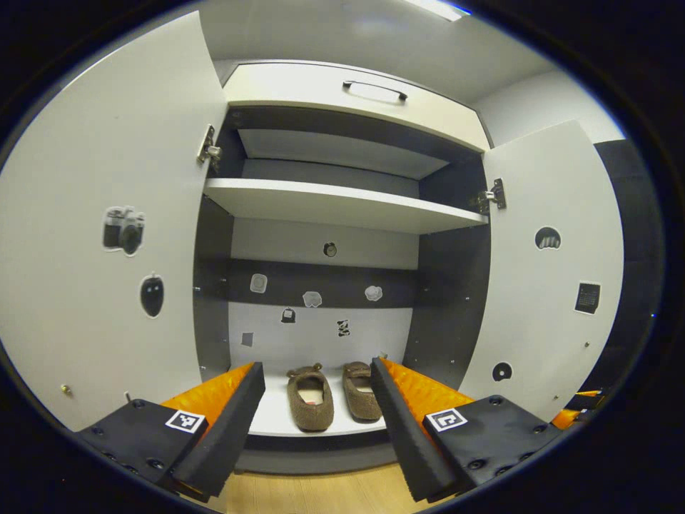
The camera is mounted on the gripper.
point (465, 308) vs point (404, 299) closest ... point (465, 308)
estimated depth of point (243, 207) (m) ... 0.40
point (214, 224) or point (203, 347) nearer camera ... point (203, 347)
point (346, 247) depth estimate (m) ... 0.57
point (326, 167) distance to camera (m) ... 0.58
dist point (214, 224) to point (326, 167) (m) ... 0.35
